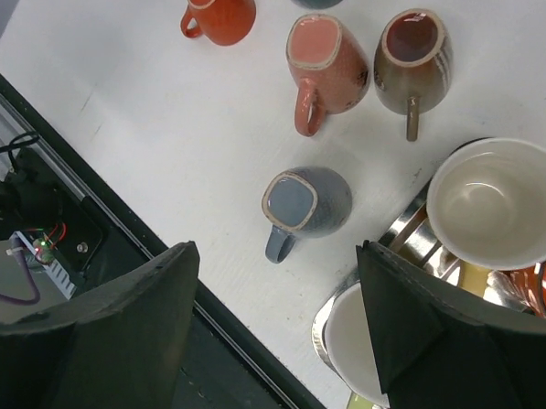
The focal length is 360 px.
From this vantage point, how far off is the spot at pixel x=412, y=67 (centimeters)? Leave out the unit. 24.9
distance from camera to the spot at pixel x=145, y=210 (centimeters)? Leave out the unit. 43.6
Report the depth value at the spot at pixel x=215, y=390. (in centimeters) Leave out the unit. 39.8
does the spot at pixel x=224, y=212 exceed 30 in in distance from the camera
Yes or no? No
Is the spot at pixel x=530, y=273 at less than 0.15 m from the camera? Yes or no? No
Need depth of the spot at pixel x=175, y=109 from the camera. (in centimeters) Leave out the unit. 42.4
